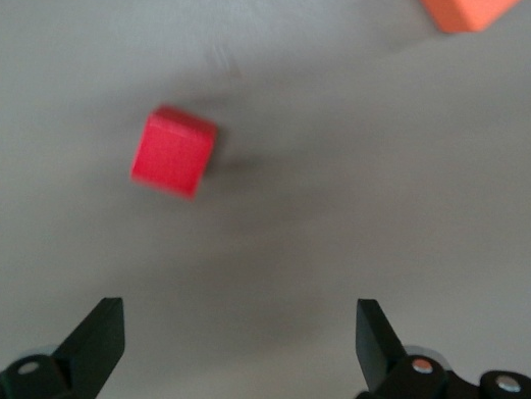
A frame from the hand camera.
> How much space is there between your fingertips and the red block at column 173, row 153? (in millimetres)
143
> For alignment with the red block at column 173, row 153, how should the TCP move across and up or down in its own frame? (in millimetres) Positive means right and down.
[-55, -55]
